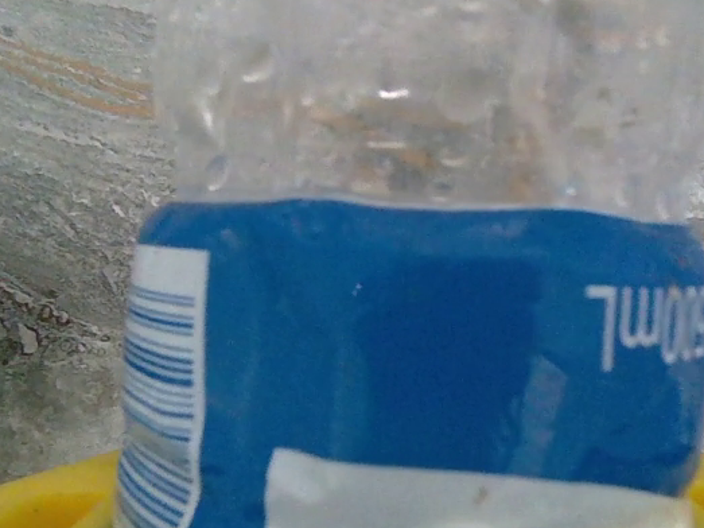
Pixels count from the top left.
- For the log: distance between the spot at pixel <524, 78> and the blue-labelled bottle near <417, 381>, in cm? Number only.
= 6.2
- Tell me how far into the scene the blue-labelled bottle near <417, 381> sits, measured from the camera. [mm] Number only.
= 50
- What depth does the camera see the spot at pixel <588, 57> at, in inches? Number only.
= 3.5
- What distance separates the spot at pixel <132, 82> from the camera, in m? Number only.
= 0.103
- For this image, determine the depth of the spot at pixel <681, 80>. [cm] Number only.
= 9.0
